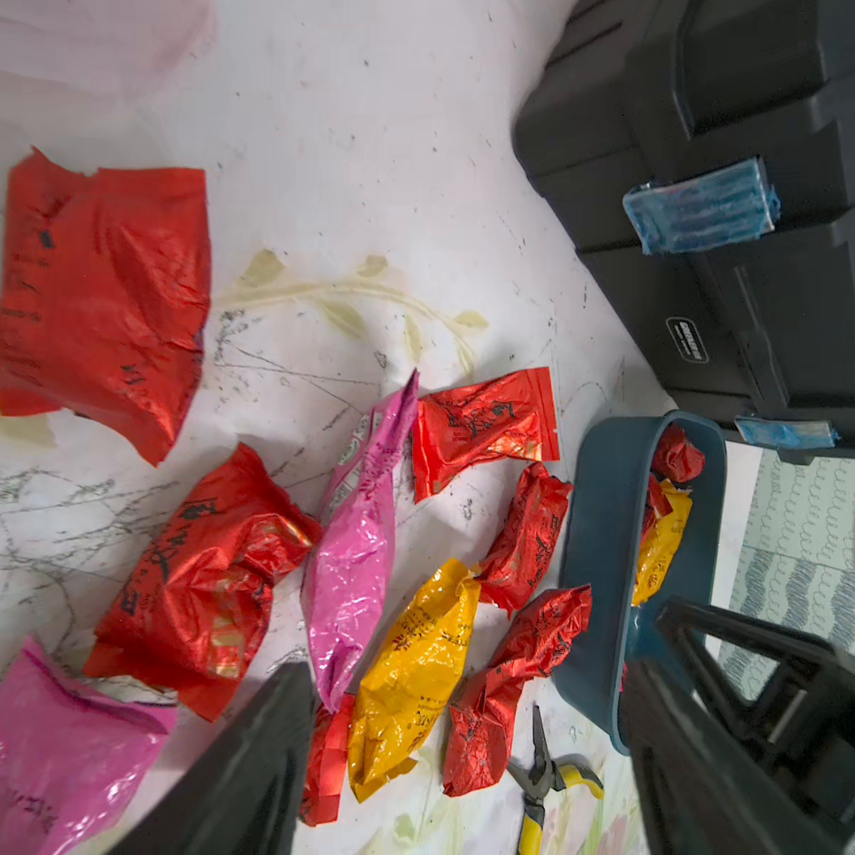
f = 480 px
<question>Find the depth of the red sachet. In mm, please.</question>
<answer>about 146 mm</answer>
